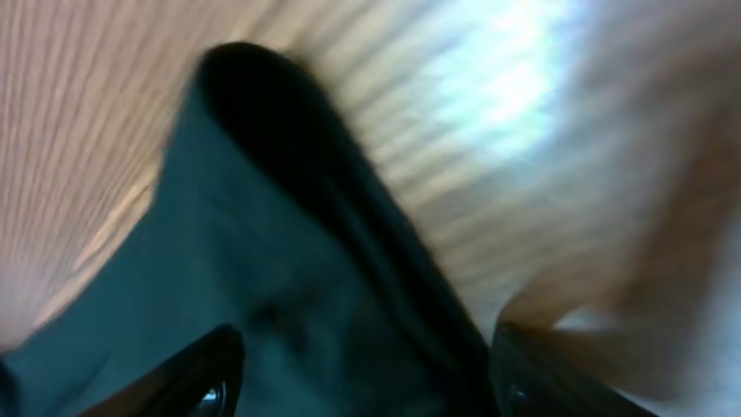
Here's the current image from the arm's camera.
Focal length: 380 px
### What move in the gripper's own frame would carry the fingertips to the dark fabric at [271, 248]? I need it in centimetres.
left: 3.0, then up: 1.0, then forward: 3.0

